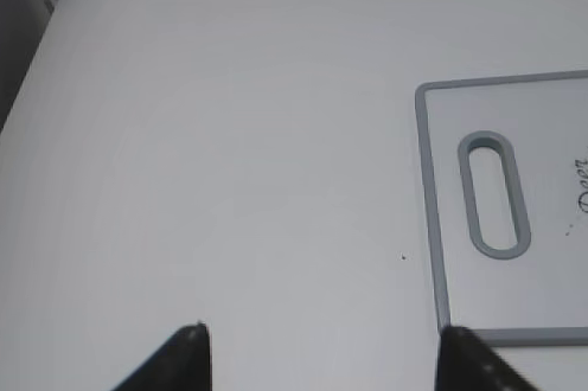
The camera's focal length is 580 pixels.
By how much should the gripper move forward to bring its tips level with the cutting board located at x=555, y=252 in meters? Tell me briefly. It's 0.256m.
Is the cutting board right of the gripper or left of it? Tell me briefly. right
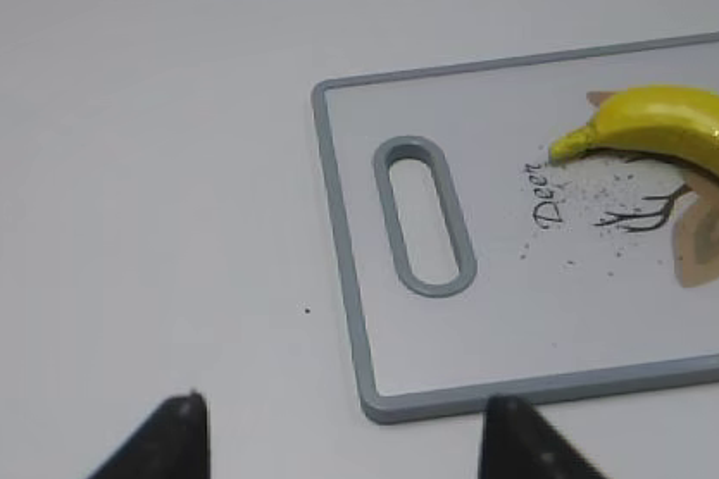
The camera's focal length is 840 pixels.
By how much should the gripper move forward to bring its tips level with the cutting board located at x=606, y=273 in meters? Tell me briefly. It's 0.276m.
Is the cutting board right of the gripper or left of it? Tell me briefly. right
